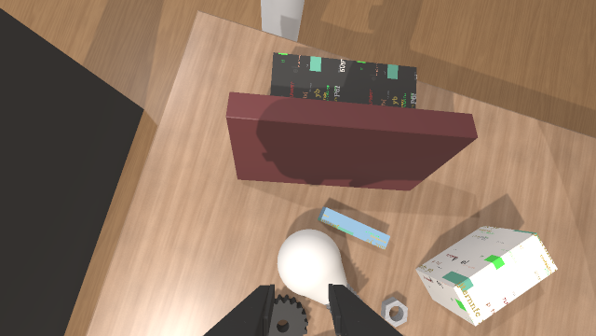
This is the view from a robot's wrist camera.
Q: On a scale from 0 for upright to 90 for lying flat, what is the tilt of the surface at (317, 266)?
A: 83 deg
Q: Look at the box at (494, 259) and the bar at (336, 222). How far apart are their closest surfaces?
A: 1.5 inches
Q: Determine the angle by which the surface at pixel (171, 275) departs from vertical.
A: 90 deg
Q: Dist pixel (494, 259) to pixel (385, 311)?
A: 3.8 inches
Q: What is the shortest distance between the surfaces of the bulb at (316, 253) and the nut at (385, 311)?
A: 1.0 inches
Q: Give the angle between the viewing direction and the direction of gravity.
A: 8 deg
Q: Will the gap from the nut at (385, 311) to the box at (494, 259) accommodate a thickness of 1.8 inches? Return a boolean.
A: false
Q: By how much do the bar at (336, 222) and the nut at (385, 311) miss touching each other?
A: 1.8 inches
